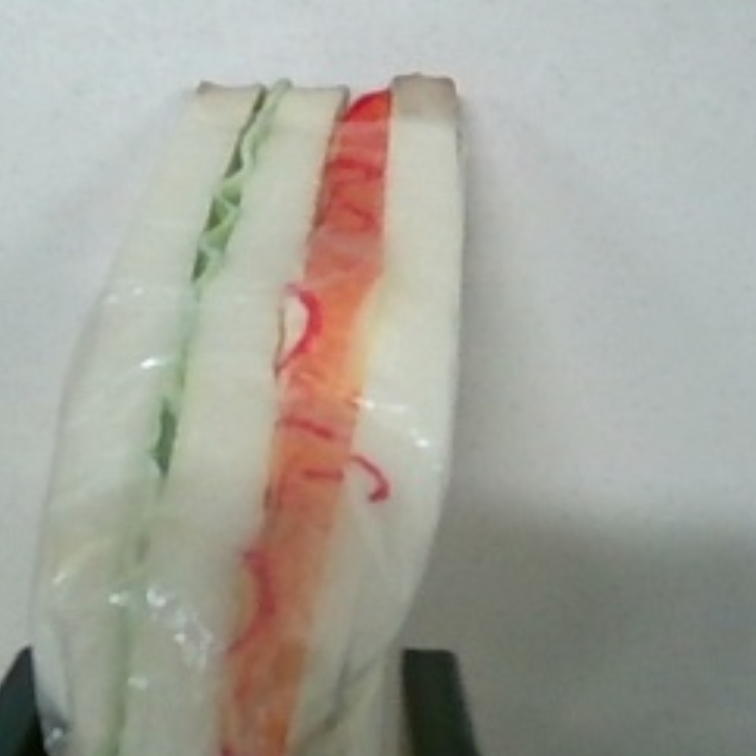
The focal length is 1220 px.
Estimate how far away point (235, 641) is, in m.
0.13
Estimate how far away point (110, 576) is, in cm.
13.3
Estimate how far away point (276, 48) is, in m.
0.22
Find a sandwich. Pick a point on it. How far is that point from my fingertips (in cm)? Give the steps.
Where the fingertips would meet: pixel (243, 707), depth ≈ 16.3 cm
Sandwich: pixel (263, 492), depth ≈ 13.6 cm
Forward = object depth - fingertip depth = 13.6 - 16.3 = -2.7 cm
Right of the fingertips ≈ 0.4 cm
Down from the fingertips ≈ -3.3 cm
Distance = sqrt(forward^2 + right^2 + down^2) = sqrt((-2.7)^2 + 0.4^2 + (-3.3)^2) = 4.3 cm
